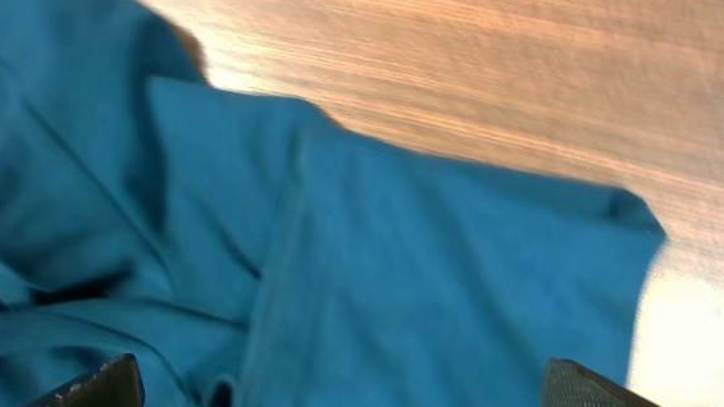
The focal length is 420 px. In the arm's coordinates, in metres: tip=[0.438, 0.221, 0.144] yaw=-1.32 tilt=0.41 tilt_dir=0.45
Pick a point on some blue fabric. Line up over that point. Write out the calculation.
Blue fabric: pixel (333, 271)
Where the gripper would land: (372, 286)
Gap right in the image ≈ -0.021 m
Gap up in the image ≈ 0.007 m
Image right, in the arm's axes = (cos(yaw), sin(yaw)) = (cos(-1.32), sin(-1.32)) = (0.248, -0.969)
Image up, in the arm's axes = (-sin(yaw), cos(yaw)) = (0.969, 0.248)
Move = gap right * image right + gap up * image up = -0.021 * (0.248, -0.969) + 0.007 * (0.969, 0.248) = (0.002, 0.022) m
New position = tip + move = (0.438, 0.221) + (0.002, 0.022) = (0.440, 0.243) m
Length of the move = sqrt(0.002^2 + 0.022^2) = 0.022 m
Already lined up (within 0.02 m)? 0.022 >= 0.02, so no
